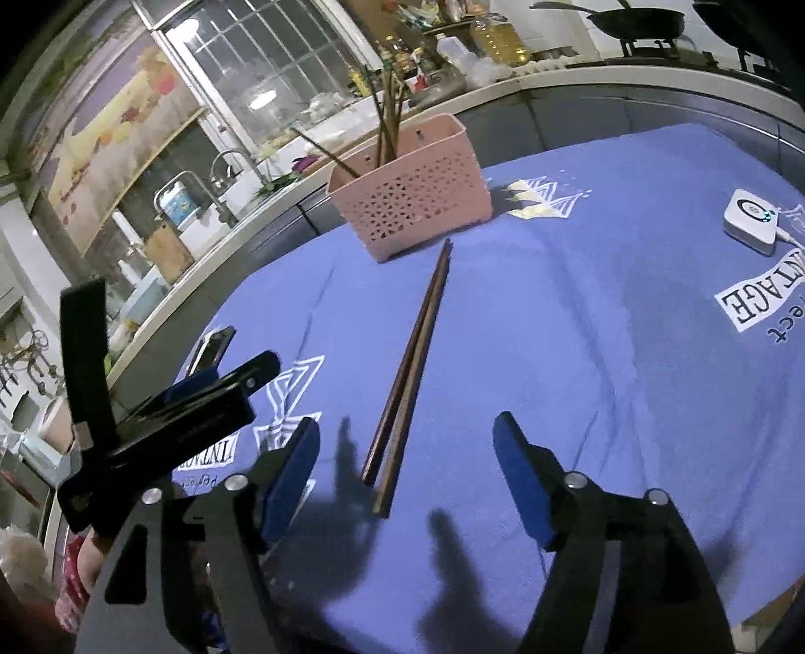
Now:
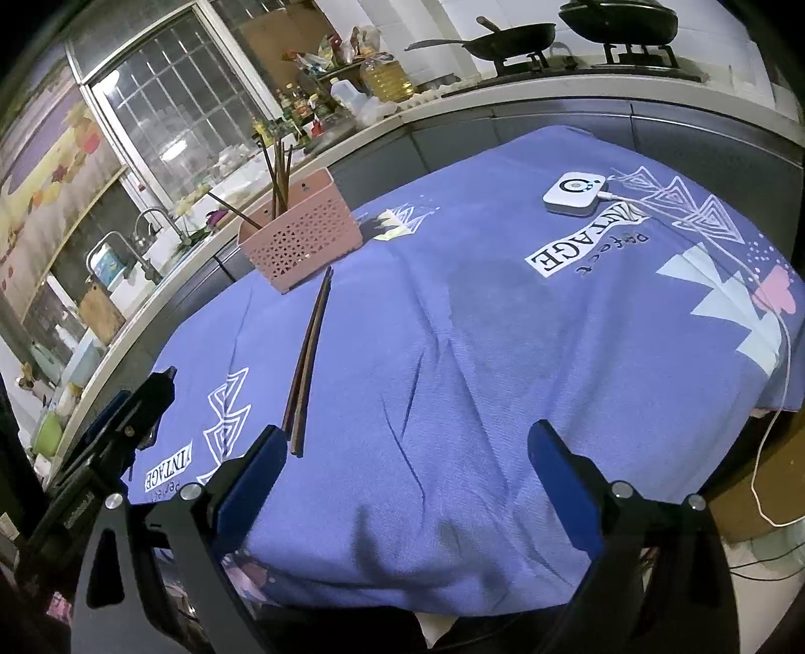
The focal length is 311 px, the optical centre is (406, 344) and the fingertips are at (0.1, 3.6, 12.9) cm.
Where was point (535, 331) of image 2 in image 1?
[731, 412]
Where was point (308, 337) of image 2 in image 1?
[415, 339]
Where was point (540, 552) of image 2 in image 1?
out of view
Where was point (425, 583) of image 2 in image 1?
out of view
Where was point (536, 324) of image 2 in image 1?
[731, 400]
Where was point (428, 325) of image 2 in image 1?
[602, 367]
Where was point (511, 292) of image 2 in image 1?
[705, 342]
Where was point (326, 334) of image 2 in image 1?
[441, 339]
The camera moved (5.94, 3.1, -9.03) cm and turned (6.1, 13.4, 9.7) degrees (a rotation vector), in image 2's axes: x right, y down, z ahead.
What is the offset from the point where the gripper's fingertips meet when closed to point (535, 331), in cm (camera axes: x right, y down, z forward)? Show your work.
Match in image 1: (731, 412)
Lens distortion: too large to triangulate
Depth ~ 22.0 cm
Right of the camera ~ 9.7 cm
Down from the camera ~ -0.9 cm
Offset = (right, down, depth) - fingertips = (9.7, -0.9, 22.0) - (0.1, 3.6, 12.9) = (9.6, -4.5, 9.1) cm
Between the fingers? no
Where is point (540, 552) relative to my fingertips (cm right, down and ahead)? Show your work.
Match in image 1: out of view, so can't triangulate
Depth ~ 13.1 cm
Right of the camera ~ 7.4 cm
Down from the camera ~ 11.5 cm
Offset = (right, down, depth) - fingertips = (7.4, 11.5, 13.1) - (0.1, 3.6, 12.9) = (7.3, 7.9, 0.2) cm
Between the fingers? no
